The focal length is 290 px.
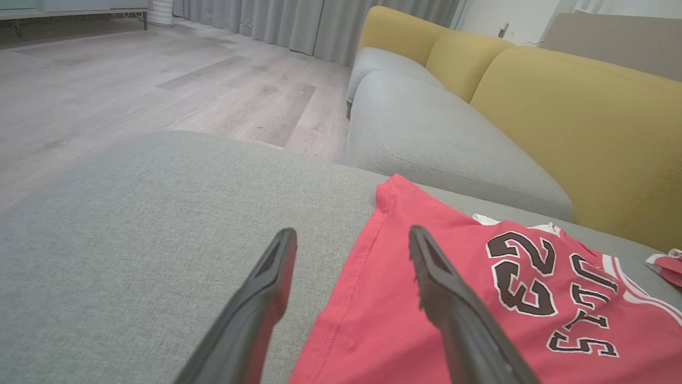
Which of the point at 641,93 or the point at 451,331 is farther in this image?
the point at 641,93

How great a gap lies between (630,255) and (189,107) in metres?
1.631

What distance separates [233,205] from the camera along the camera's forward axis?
303 mm

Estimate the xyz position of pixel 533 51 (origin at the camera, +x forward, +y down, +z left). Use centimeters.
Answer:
(126.4, -62.3, -85.2)

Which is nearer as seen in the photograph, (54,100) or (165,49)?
(54,100)

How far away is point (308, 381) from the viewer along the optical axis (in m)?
0.177

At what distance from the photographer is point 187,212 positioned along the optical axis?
0.282m

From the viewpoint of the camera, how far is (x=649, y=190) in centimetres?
61.8

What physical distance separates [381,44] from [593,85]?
222.3 cm

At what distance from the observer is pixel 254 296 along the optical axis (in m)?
0.074

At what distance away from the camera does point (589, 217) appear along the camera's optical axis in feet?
2.374

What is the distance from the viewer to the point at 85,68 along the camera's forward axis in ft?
4.961

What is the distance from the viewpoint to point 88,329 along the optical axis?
175 millimetres

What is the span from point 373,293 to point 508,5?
2.720 m

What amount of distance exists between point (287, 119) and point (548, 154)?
1239 millimetres

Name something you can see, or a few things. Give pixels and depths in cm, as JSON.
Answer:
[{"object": "garment", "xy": [402, 317], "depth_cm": 22.0}]

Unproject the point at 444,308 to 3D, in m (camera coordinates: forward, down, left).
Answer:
(0.074, 0.031, -0.028)
